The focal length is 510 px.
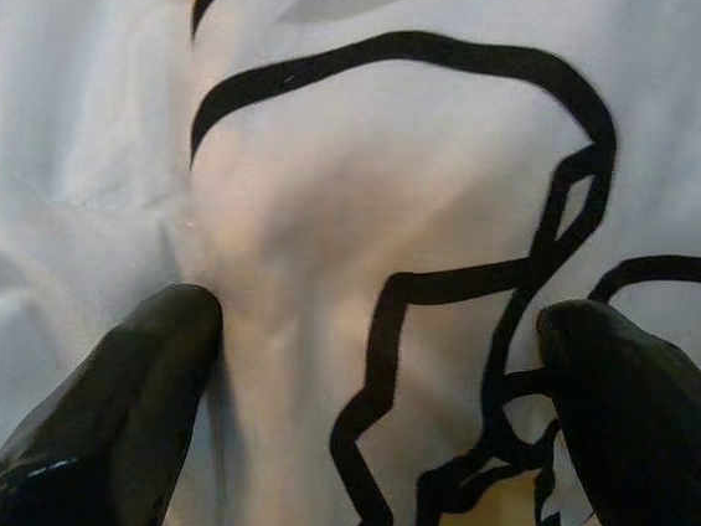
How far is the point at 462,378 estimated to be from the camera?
98 mm

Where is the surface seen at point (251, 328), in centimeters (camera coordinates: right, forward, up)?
(-1.8, 9.0, -1.2)

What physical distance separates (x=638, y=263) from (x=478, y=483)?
5.7 centimetres

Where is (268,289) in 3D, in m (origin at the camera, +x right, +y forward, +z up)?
(-0.014, 0.088, -0.005)

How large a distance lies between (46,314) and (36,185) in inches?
1.06

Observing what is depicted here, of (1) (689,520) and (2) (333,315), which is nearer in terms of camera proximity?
(1) (689,520)

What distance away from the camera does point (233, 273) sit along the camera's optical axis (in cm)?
8.9

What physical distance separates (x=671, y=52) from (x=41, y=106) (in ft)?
0.414

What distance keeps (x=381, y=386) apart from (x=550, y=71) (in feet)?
0.205

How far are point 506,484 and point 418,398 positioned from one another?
3.4 cm

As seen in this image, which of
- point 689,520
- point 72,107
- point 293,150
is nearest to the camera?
point 689,520

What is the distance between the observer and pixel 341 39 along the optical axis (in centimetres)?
8.3

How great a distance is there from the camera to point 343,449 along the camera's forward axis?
96 millimetres

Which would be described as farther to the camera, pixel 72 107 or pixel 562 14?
pixel 72 107

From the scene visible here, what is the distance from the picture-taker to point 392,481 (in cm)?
10.1

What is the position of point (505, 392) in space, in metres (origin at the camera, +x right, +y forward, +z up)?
(0.031, 0.101, -0.026)

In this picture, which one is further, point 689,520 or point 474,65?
point 474,65

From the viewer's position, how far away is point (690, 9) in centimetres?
9.4

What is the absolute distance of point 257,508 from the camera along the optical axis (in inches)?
3.75

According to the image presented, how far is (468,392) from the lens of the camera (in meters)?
0.099

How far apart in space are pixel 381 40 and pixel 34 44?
0.265 ft

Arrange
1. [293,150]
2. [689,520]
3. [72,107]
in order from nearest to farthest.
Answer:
[689,520] < [293,150] < [72,107]

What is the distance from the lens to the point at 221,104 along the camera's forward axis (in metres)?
0.085
